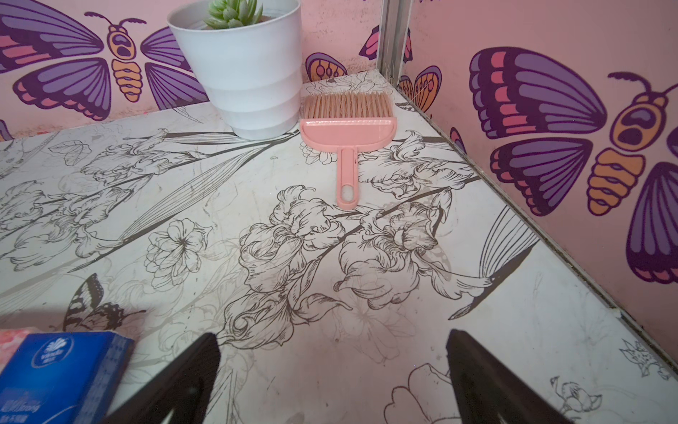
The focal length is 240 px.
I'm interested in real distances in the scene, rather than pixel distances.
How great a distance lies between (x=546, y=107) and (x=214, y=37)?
0.303 metres

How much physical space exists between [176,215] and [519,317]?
0.292 m

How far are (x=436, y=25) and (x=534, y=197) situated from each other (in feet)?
0.800

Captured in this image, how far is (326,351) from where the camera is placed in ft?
0.522

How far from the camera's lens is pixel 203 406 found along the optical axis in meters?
0.085

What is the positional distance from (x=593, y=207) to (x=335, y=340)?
0.792 feet

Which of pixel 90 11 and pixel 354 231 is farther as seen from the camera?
pixel 90 11

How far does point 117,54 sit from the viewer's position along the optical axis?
31.5 cm

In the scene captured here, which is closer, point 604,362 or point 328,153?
point 604,362

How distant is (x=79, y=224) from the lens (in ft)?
0.733

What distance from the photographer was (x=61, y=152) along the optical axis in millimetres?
291

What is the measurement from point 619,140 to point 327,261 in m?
0.241

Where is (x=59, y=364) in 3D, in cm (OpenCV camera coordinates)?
(-15.2, 7.8, 12.9)

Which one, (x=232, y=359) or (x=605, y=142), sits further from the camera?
(x=605, y=142)

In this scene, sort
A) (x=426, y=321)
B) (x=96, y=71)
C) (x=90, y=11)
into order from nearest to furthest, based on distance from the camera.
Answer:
(x=426, y=321) < (x=90, y=11) < (x=96, y=71)

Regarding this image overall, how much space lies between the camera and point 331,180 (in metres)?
0.253

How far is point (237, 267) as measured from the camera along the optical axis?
19.5 centimetres

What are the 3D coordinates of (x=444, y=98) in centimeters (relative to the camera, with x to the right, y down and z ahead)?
(15.1, -15.2, 34.9)

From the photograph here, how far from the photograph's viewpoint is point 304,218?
22.4cm

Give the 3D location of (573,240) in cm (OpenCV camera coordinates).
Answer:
(22.1, 2.5, 23.5)

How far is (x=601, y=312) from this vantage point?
0.560 ft

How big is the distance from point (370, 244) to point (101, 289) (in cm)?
21.6

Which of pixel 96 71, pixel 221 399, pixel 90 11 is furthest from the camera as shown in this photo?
pixel 96 71
